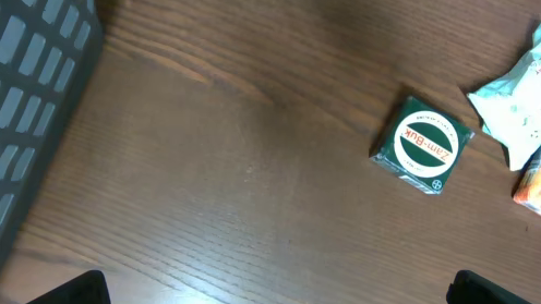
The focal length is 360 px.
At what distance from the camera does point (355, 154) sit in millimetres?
320

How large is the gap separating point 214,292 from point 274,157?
0.424ft

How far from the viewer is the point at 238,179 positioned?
0.32m

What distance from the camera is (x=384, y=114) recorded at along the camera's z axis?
32.4 centimetres

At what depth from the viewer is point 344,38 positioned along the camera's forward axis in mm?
332

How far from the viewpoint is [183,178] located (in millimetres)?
314

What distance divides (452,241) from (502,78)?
153 mm

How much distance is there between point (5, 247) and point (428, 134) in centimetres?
36.6

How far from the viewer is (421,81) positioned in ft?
1.08

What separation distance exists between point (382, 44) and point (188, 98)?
0.611ft

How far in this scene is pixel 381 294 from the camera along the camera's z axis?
12.05 inches

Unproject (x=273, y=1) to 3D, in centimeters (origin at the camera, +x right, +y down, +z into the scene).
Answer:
(0.2, -14.0, 33.5)

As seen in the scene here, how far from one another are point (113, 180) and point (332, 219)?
19.6cm

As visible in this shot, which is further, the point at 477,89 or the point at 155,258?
the point at 477,89

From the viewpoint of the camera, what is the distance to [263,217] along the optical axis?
0.31 meters

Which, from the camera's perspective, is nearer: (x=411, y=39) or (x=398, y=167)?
(x=398, y=167)

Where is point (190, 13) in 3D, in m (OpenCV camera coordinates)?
(-0.074, -0.127, 0.332)

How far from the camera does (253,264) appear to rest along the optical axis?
307mm

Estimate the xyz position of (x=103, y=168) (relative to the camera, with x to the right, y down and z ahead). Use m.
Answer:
(-0.148, 0.015, 0.314)

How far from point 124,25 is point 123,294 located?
24.1 centimetres
